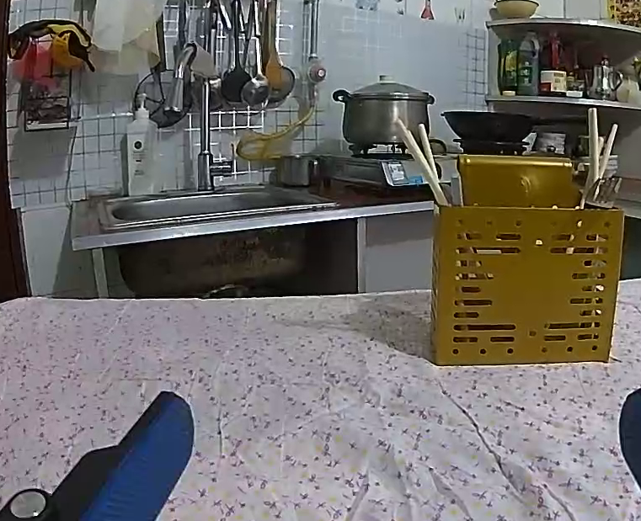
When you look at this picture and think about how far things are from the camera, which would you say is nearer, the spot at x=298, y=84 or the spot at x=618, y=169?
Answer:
spot at x=298, y=84
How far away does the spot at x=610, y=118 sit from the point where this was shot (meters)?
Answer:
1.97
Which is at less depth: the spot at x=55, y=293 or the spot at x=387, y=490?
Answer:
spot at x=387, y=490
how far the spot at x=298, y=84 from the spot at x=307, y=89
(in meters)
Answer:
0.04
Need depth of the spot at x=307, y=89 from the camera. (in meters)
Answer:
1.60
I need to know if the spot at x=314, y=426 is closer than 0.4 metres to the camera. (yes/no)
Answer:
yes
